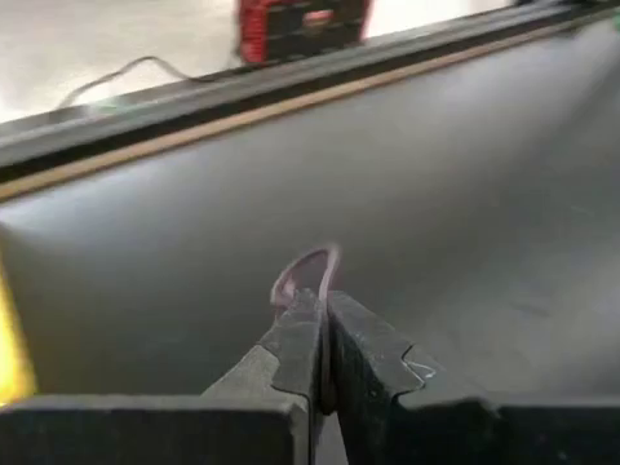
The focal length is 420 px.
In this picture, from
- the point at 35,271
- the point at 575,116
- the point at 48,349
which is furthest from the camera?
the point at 575,116

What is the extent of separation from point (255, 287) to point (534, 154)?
245 mm

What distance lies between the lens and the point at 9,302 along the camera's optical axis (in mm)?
216

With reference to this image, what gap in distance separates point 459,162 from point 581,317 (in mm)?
132

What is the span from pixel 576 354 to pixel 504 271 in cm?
5.9

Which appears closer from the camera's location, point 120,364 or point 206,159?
point 120,364

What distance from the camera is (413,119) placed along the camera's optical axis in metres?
0.344

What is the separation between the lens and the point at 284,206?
0.278m

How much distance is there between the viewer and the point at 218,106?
0.306 m

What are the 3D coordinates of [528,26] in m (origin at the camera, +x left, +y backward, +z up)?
(-0.219, -0.432, 0.207)

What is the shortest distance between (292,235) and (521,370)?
0.149 metres

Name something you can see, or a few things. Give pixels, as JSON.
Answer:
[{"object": "dark purple rubber band", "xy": [305, 274]}]

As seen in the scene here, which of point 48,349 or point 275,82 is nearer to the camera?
point 48,349

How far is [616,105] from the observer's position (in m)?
0.386

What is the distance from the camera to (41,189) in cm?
26.0

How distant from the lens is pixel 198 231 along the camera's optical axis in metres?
0.258

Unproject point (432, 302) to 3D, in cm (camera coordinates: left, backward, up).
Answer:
(-7.1, -24.9, -4.1)

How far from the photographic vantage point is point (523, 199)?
0.307 metres
